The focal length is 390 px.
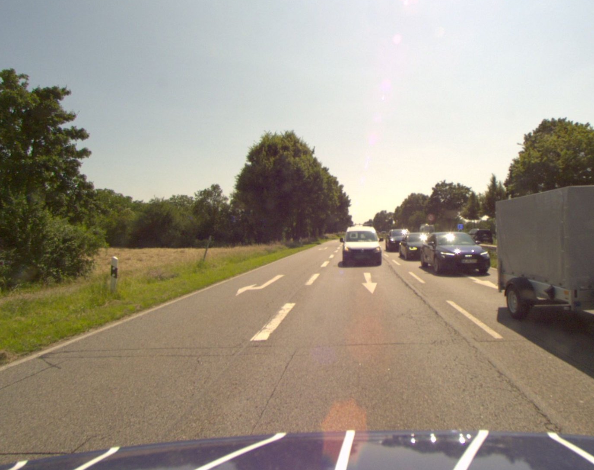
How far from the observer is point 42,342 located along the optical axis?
6.81m

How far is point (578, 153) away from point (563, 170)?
1727 mm

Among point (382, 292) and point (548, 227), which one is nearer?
point (548, 227)

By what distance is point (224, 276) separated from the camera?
49.7ft

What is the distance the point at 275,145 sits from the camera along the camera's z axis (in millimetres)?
44896

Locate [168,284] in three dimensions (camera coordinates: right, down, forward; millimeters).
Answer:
(-4192, 1679, 14084)

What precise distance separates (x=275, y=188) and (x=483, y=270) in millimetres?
33546

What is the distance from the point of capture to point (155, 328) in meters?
7.56

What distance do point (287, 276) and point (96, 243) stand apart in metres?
12.3

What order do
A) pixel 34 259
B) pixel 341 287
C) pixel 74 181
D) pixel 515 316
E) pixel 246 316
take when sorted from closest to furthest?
pixel 515 316, pixel 246 316, pixel 341 287, pixel 34 259, pixel 74 181

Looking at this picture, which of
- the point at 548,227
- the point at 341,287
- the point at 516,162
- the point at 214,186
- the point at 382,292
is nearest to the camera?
the point at 548,227

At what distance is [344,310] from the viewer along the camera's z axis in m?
8.21

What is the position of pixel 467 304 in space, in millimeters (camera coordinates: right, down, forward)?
(3839, 1545, 8337)

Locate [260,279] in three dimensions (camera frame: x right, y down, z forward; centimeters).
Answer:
(-117, 159, 1436)

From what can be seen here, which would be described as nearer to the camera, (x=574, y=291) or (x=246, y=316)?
(x=574, y=291)

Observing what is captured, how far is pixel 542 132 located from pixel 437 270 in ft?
105

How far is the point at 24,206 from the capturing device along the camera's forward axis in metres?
18.7

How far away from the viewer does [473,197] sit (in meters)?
66.6

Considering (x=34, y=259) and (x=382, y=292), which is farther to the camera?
(x=34, y=259)

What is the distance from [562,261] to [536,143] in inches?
1441

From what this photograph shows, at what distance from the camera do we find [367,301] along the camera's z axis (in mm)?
9220

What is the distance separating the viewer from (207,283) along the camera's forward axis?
13.1 m

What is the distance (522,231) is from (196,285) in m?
9.60
